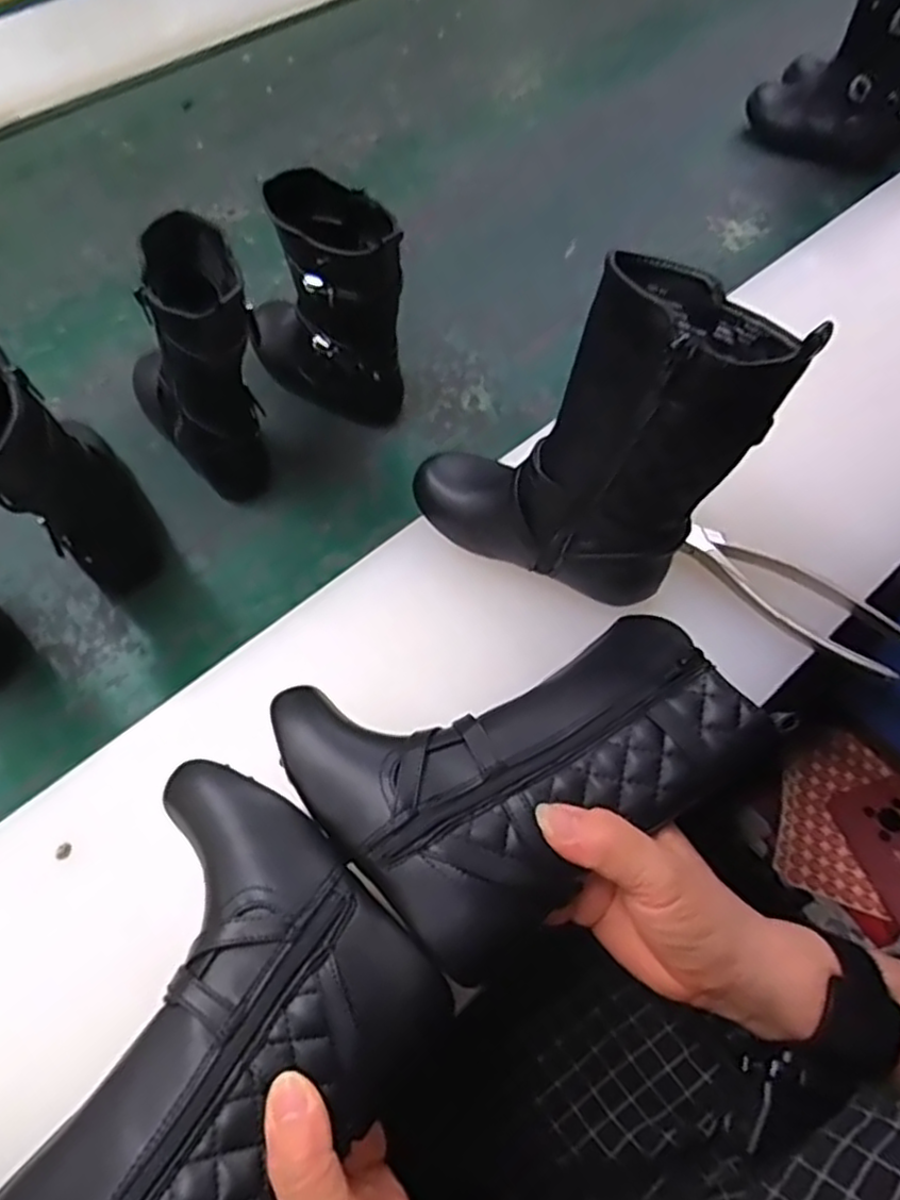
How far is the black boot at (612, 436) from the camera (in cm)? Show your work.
Edges: (713, 277), (511, 564)
Real size ≈ 19.4 cm
Size in pixels = √((713 − 511)² + (564 − 277)²) = 351 px
Focal length ≈ 740 px
Depth = focal length × real size ÷ size in pixels = 740 × 19.4 ÷ 351 = 40.9 cm
